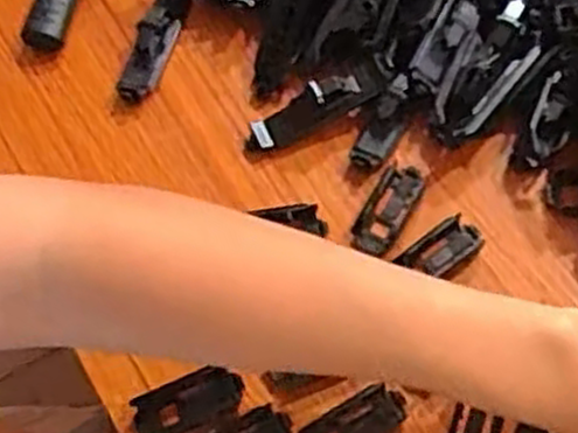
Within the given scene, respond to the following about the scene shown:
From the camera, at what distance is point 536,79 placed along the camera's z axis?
461mm

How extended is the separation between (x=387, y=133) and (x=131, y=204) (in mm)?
190

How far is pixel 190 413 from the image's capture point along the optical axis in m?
0.415

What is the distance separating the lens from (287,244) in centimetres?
32.4

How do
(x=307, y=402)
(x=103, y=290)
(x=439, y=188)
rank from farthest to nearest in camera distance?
(x=439, y=188) → (x=307, y=402) → (x=103, y=290)

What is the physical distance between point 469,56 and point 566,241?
108 millimetres

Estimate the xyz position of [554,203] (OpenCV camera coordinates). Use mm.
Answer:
(132, -6, 449)

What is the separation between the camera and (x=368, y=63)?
0.468m

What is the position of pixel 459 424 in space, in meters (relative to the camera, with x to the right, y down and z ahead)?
(0.076, 0.093, 0.404)

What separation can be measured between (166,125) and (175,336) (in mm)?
182

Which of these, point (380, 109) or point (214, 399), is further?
point (380, 109)

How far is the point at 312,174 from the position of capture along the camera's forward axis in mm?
469

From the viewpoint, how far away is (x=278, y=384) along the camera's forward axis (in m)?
0.422

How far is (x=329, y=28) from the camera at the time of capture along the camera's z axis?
0.467 meters

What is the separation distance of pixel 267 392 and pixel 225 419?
22 millimetres

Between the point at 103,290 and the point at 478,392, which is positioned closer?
the point at 103,290

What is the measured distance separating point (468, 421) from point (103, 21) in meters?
0.290

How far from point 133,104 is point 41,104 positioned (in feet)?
0.172

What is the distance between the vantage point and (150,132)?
482 mm

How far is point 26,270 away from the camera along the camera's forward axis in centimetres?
29.7

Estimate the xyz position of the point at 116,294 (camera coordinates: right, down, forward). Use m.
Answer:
(-0.057, 0.026, 0.309)

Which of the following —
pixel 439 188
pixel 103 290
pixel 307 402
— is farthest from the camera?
pixel 439 188

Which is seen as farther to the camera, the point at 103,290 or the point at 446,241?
the point at 446,241
